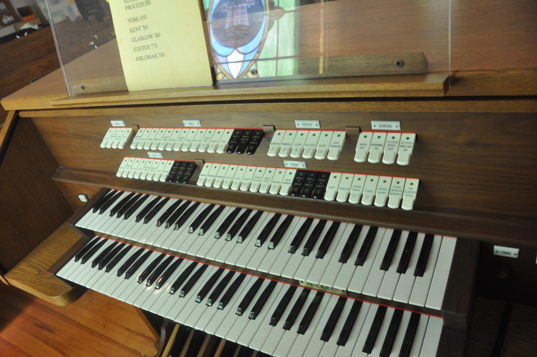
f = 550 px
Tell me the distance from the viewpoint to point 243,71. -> approx. 0.818 m
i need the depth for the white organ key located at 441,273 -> approx. 0.730 m
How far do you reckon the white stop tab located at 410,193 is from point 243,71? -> approx. 0.300 m
